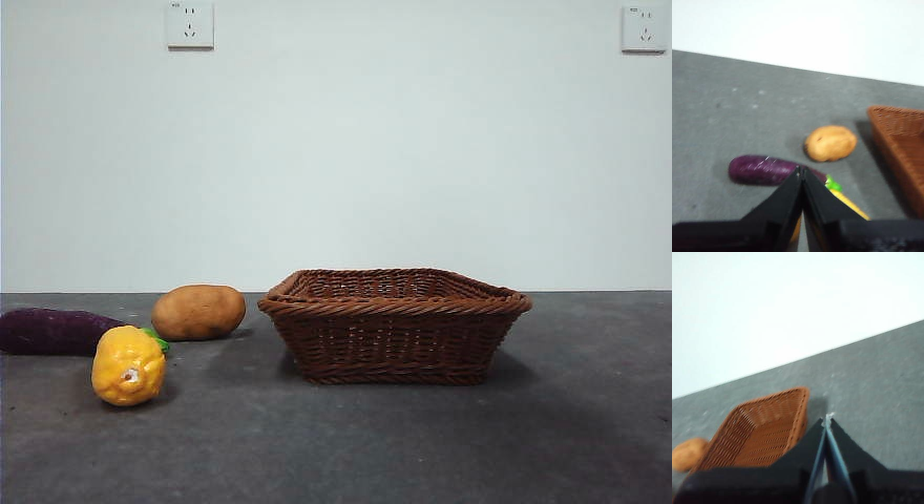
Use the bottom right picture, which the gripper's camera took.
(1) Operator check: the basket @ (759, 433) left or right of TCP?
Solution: left
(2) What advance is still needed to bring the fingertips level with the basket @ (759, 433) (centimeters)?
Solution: 32.8
